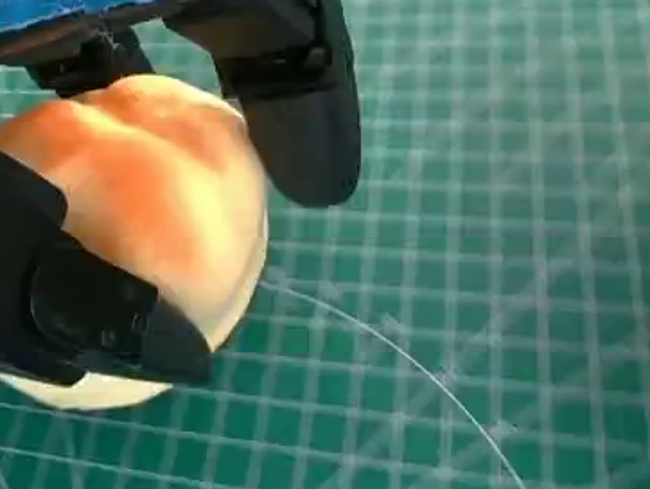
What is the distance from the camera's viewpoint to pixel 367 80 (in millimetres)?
204

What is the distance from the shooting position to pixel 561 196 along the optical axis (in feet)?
0.590

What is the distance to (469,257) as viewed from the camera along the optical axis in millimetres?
174

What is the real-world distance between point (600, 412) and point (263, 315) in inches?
2.93

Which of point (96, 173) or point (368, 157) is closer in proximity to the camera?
point (96, 173)

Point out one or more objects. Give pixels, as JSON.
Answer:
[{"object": "round golden bread roll", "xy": [166, 182]}]

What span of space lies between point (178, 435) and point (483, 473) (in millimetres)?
65

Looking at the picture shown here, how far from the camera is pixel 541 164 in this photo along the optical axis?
0.185 m

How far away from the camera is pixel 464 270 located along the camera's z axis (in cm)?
17.3

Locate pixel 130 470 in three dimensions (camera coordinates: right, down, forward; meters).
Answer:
(-0.043, 0.050, 0.156)

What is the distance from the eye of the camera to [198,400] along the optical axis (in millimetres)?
163

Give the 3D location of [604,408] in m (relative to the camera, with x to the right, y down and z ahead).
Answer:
(0.056, 0.033, 0.156)

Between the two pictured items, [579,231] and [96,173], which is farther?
[579,231]

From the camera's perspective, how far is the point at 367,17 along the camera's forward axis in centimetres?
21.5

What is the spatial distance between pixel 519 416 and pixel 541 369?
12 mm

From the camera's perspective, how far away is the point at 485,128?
192 mm

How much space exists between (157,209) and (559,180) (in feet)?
0.347
